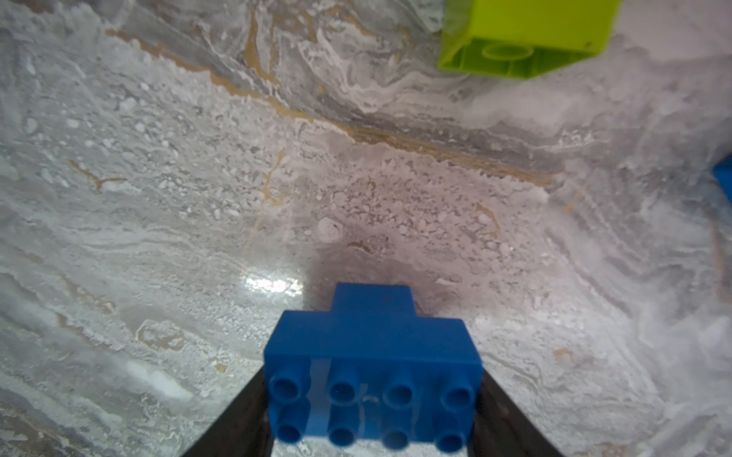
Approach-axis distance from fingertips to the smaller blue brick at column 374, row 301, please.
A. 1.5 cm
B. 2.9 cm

A

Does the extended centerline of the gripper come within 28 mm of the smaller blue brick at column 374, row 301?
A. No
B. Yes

B

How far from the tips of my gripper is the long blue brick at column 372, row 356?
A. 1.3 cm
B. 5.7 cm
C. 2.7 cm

C

